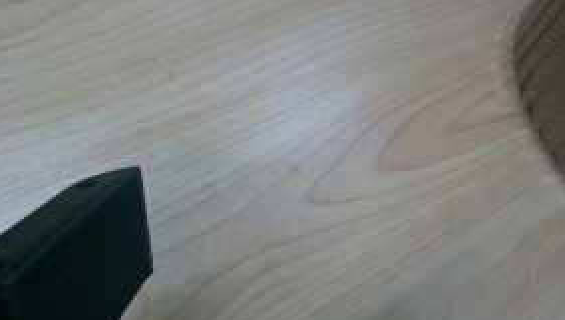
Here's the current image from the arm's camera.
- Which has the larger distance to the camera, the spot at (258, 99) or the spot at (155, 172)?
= spot at (258, 99)
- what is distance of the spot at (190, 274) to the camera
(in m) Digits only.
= 0.118
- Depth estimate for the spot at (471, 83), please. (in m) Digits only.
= 0.179
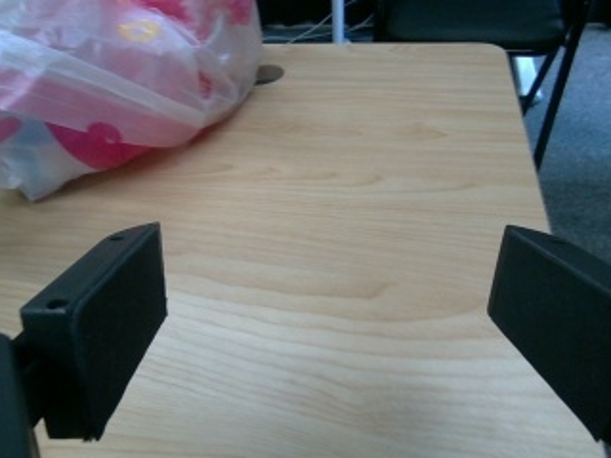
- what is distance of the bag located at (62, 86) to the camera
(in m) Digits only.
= 0.247
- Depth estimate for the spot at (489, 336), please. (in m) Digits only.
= 0.215
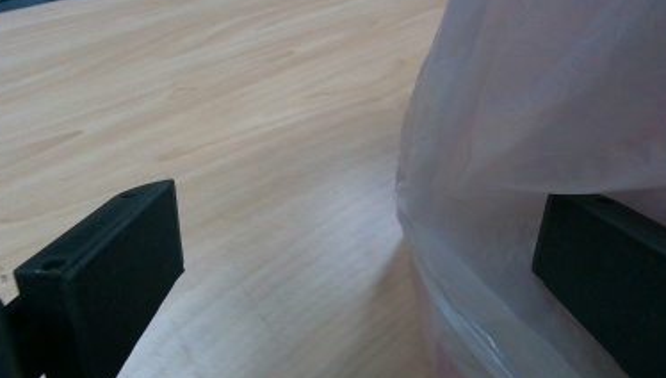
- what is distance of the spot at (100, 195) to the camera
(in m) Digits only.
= 0.226
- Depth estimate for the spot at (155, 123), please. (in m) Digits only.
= 0.266
